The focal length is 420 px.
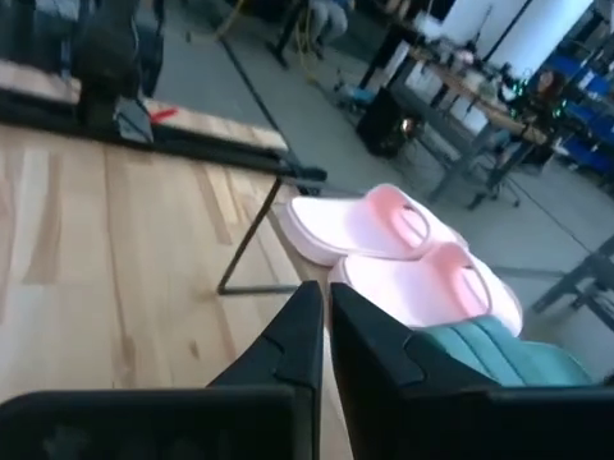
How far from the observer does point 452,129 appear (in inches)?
130.64

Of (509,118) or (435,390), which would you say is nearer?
(435,390)

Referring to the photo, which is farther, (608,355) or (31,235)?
(608,355)

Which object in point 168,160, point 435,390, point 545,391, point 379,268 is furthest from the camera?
point 168,160

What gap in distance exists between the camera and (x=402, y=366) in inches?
2.53

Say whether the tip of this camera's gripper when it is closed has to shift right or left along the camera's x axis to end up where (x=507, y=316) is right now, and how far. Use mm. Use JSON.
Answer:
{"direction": "right", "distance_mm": 175}

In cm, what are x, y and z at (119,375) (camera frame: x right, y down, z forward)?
(-17.4, 13.5, 38.1)

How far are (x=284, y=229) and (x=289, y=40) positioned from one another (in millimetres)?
4918

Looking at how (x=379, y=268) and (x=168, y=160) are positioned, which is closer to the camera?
(x=379, y=268)

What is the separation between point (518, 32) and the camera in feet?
13.799

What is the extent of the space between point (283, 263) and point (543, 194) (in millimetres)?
5332

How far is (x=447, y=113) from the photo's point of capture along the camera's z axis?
11.672ft

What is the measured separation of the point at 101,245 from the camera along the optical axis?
0.484m

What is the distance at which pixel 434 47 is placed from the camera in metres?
3.809

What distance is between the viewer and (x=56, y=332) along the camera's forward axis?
0.382 m

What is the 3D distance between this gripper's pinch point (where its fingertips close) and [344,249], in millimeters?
277

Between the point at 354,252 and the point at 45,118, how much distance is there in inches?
19.71

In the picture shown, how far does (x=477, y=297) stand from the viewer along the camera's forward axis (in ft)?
1.311

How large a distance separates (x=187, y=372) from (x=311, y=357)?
388 mm

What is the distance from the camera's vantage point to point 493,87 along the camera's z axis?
11.096 ft

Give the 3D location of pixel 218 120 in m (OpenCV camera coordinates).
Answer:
(-0.188, -0.231, 0.871)

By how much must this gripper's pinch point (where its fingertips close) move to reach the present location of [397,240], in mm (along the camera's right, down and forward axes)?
(89, -6, 341)

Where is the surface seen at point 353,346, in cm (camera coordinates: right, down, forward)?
(0.9, 2.3, 8.2)

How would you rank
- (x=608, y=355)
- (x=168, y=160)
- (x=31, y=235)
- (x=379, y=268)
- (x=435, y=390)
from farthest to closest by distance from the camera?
(x=608, y=355), (x=168, y=160), (x=31, y=235), (x=379, y=268), (x=435, y=390)

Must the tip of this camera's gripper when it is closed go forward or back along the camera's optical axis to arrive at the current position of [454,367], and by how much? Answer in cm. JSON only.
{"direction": "back", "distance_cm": 4.5}

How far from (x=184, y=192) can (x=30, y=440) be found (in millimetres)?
629

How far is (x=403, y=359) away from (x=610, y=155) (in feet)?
22.102
